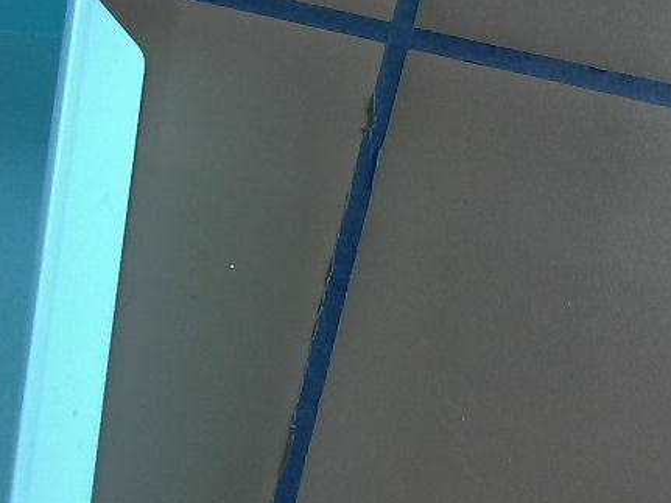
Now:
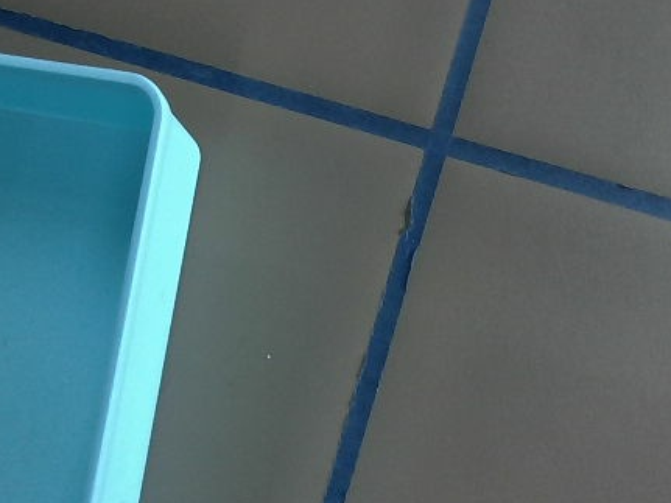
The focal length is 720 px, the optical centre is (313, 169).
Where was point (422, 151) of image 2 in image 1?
[383, 45]
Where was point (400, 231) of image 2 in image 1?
[364, 129]
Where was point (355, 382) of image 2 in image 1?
[324, 288]
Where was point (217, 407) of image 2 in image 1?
[182, 322]
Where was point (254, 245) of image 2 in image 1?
[212, 153]
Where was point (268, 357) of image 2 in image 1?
[232, 268]
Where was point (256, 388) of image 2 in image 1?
[221, 300]
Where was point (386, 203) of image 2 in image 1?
[348, 101]
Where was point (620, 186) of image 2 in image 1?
[591, 68]
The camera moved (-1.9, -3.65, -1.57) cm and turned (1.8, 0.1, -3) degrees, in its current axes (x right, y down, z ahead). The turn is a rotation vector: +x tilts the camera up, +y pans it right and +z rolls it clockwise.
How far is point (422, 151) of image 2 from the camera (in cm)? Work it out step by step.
Match in image 1: (383, 45)
Lens distortion: small
Without the rotation = (383, 45) rotated by (-1.8, -0.1, 3) degrees = (387, 72)
Disparity in y = 72 - 151 = -79 px
Pixels from centre = 72 - 169 = -97 px
Depth = (focal length × move down - pixels from centre × move ahead) / disparity = (720 × (-3.65) - (-97) × (-1.57)) / (-79) = (-2628 - 152.29) / (-79) = -2780.29 / (-79) = 35.2 cm
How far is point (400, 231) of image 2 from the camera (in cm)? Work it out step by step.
Match in image 1: (364, 129)
Lens distortion: small
Without the rotation = (364, 129) rotated by (-1.8, -0.1, 3) degrees = (364, 154)
Disparity in y = 154 - 231 = -77 px
Pixels from centre = 154 - 169 = -15 px
Depth = (focal length × move down - pixels from centre × move ahead) / disparity = (720 × (-3.65) - (-15) × (-1.57)) / (-77) = (-2628 - 23.55) / (-77) = -2651.55 / (-77) = 34.4 cm
